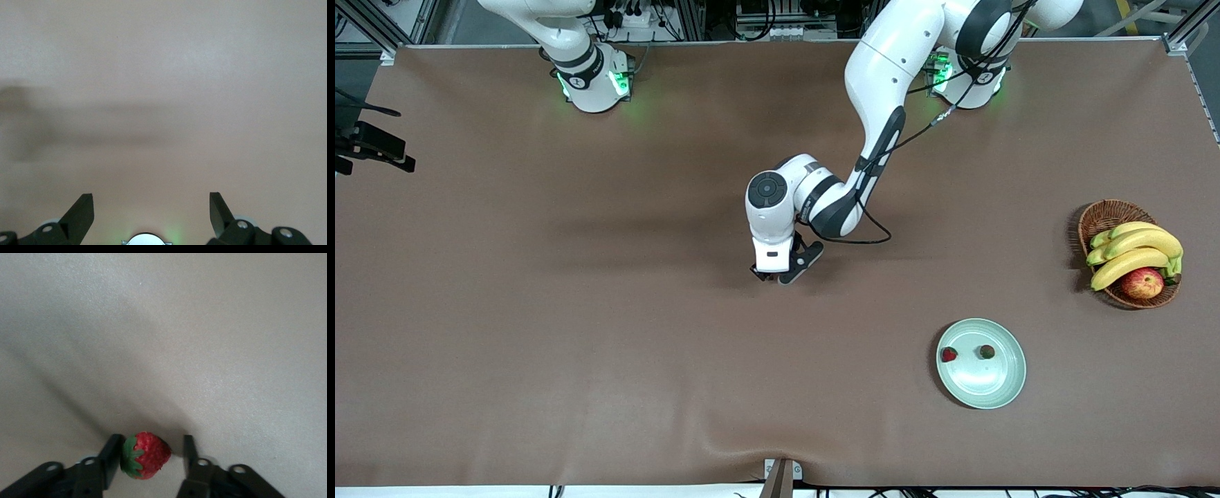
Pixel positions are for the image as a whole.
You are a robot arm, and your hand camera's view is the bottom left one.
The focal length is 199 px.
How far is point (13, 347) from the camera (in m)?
0.144
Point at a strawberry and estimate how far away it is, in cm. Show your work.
Pixel: (145, 455)
Opposite edges: (127, 474), (157, 437)
Size in pixels = √((157 − 127)² + (474 − 437)²) = 48 px
Physical size ≈ 3.2 cm
Distance from the camera = focal length × physical size ÷ size in pixels = 199 × 3.2 ÷ 48 = 13.3 cm
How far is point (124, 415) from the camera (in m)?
0.150
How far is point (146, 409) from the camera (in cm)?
15.1
